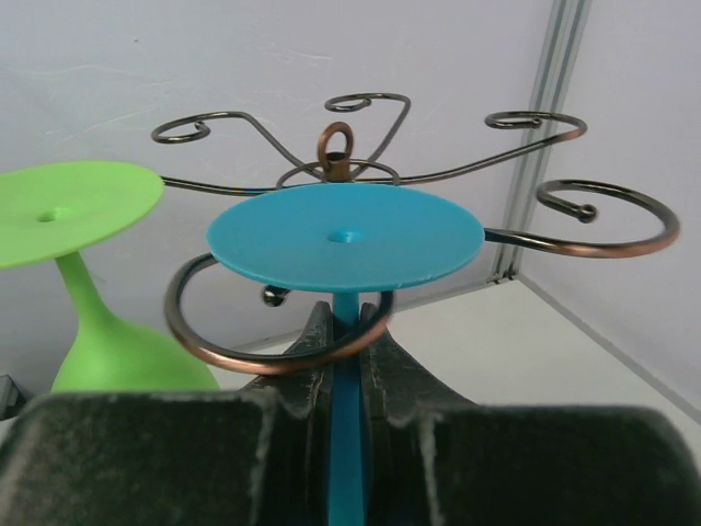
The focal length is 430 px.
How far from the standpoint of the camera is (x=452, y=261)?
0.108 metres

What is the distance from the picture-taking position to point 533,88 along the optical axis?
1.946ft

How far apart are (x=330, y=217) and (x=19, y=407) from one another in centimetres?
56.4

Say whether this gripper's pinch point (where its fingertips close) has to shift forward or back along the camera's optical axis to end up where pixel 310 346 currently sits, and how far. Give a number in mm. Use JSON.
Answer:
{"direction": "back", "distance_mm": 47}

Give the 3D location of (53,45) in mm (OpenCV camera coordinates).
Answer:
(-263, -190, 370)

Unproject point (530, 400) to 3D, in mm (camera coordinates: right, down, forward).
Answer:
(204, 159, 492)

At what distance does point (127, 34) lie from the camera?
0.386m

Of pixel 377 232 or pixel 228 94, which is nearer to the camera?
pixel 377 232

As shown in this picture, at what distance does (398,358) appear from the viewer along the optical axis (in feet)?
0.312

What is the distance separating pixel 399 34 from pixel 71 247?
0.458 meters

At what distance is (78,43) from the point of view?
376 millimetres

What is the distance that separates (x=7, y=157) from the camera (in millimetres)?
399

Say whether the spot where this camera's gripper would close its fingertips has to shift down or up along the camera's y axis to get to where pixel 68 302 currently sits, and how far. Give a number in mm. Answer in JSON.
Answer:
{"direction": "down", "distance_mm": 30}

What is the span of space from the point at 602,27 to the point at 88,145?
1.971 ft

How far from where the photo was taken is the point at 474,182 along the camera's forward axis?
2.114 feet

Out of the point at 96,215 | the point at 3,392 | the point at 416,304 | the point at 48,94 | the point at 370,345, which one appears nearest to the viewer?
the point at 370,345

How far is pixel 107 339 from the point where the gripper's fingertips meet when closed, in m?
0.098

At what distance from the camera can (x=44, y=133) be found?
40.0 cm

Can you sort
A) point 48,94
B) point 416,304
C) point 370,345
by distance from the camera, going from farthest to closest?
point 416,304
point 48,94
point 370,345

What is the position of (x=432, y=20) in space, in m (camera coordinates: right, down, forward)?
(0.090, -0.278, 0.487)

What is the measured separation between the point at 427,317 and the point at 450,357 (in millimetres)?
81

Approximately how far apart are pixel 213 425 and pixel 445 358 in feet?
1.762

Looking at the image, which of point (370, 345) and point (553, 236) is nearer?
point (370, 345)

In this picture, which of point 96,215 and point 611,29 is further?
point 611,29

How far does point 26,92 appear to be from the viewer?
14.95 inches

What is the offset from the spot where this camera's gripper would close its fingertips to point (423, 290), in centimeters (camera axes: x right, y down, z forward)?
(11.4, 2.9, 54.7)

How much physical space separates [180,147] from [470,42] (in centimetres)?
36.5
